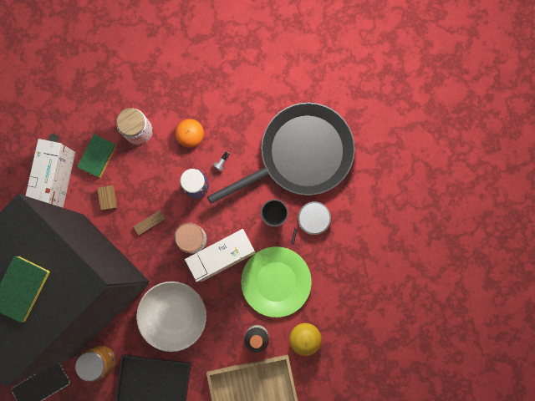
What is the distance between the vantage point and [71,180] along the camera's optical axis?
223.5 cm

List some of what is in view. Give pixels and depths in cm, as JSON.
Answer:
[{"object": "box", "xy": [220, 256], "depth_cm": 201.0}, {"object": "plate", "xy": [276, 281], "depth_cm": 220.9}]

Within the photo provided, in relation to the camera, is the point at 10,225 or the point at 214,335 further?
the point at 214,335

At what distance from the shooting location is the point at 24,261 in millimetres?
1611

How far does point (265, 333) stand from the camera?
2.08 m

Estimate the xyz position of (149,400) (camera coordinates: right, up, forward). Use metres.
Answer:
(-0.302, -0.511, 2.185)

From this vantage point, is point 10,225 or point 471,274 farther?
point 471,274

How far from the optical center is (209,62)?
2.26 meters

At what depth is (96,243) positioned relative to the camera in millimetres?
1975

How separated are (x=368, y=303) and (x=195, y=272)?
19.06 inches

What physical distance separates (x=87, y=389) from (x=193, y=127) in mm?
724

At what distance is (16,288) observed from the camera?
160.6cm

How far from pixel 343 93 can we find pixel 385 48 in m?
0.16

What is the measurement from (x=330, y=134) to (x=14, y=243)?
92.1 centimetres

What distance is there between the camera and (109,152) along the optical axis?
7.265 ft

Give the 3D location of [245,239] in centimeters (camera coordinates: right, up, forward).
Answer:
(-5.2, -9.1, 201.3)

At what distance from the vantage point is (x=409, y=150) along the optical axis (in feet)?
7.36
